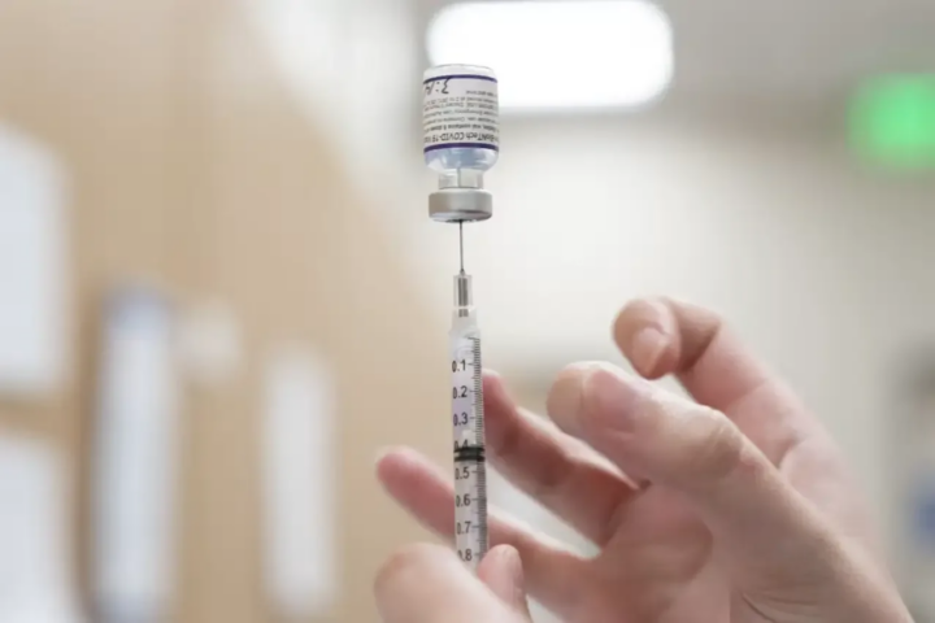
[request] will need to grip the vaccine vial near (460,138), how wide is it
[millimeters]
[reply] About 17 millimeters
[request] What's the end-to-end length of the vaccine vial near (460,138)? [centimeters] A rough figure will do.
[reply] About 4 centimeters
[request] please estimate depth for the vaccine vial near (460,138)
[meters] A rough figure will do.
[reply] About 0.31 meters
